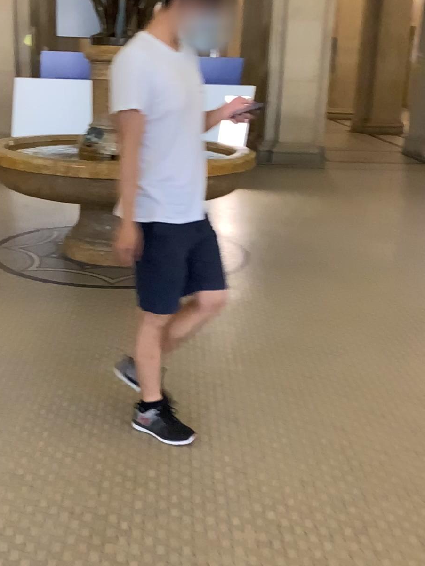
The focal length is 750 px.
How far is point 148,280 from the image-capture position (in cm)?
268

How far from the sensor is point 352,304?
460 centimetres

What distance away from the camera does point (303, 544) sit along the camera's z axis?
2.33 m

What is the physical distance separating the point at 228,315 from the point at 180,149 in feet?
6.01

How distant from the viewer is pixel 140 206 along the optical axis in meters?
2.60

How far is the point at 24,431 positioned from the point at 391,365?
1.83 metres

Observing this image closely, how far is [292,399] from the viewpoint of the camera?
10.9ft

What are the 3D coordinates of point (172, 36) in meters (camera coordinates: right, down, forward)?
(-0.13, -0.83, 2.55)

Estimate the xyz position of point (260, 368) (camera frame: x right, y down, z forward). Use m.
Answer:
(0.23, 0.41, 3.65)

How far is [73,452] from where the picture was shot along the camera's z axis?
2.80 metres

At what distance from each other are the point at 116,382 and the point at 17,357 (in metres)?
0.56

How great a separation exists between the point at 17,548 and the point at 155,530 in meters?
0.42

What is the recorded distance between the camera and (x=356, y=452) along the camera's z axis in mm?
2897

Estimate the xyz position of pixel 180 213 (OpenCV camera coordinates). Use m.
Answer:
(-0.12, -0.25, 2.66)

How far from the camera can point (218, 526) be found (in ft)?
7.86

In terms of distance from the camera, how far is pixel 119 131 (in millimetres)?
2418
